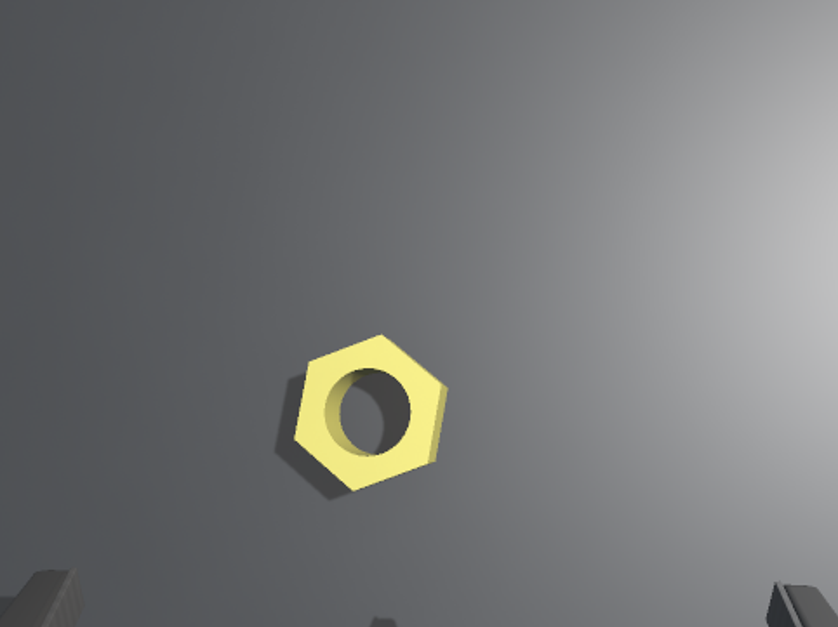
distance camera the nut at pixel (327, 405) ~0.262 m
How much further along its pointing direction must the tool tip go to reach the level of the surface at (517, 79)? ~0.195 m
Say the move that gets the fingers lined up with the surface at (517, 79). 0.027 m to the right / 0.024 m up
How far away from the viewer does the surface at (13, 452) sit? ~0.290 m
